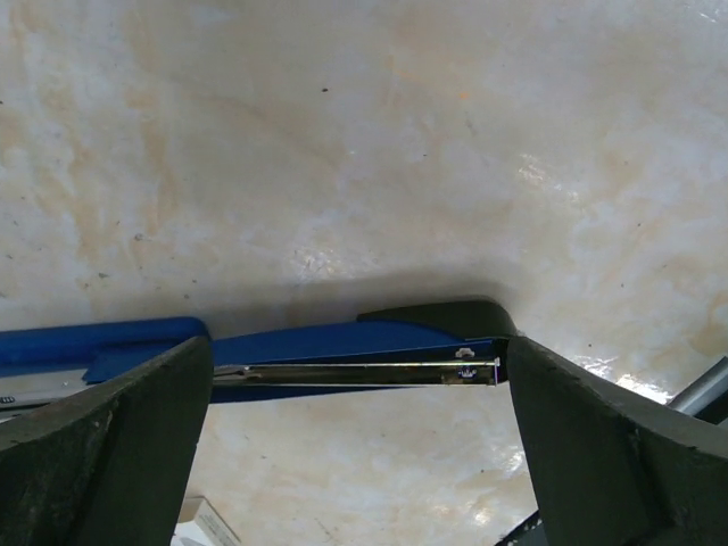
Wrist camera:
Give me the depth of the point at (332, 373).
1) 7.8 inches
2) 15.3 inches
1

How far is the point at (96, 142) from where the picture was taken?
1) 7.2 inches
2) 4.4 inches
1

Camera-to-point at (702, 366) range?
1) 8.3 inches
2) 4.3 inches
1

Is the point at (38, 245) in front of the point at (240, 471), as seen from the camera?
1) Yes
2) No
1

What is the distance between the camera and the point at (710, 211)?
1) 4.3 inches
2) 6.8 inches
2

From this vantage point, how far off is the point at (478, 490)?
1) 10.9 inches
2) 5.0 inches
1

